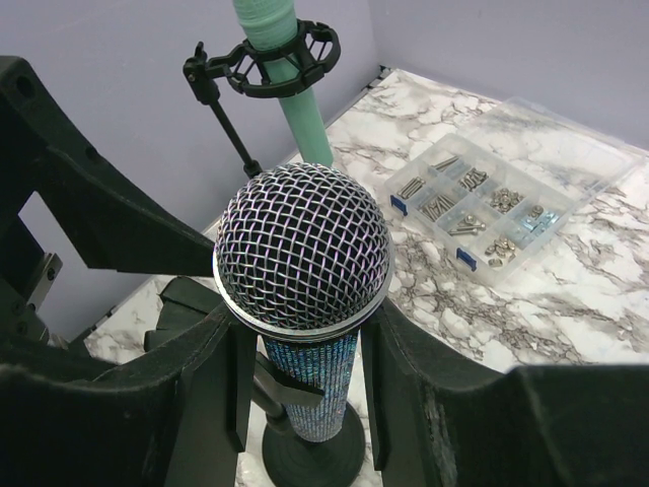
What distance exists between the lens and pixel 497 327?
1.452ft

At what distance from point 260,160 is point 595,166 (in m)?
0.51

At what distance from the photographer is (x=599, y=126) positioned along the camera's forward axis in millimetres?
544

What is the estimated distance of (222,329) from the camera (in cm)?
10.0

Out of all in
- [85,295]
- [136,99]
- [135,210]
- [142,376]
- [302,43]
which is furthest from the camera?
[85,295]

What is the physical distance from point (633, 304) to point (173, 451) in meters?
0.50

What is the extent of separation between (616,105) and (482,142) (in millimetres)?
167

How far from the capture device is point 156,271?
0.20 meters

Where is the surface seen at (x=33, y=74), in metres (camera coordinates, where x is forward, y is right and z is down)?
(0.145, -0.108, -0.063)

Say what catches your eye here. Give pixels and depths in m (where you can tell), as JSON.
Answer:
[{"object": "microphone", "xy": [303, 255], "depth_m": 0.093}, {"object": "clear parts box", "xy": [497, 193]}]

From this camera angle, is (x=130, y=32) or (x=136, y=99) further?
(x=136, y=99)

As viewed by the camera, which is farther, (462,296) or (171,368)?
(462,296)

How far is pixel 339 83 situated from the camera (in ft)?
2.42

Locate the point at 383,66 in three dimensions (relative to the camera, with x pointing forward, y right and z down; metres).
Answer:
(0.781, 0.112, -0.353)

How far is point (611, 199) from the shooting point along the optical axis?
1.605ft

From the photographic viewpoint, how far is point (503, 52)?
22.66 inches

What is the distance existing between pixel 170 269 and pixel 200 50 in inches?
9.91

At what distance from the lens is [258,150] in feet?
2.24
